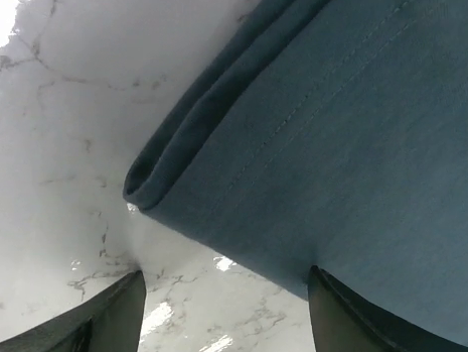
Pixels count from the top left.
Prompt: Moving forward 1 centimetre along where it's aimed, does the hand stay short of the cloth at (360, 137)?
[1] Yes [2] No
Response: [1] Yes

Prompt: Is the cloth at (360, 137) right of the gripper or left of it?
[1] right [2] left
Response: [1] right

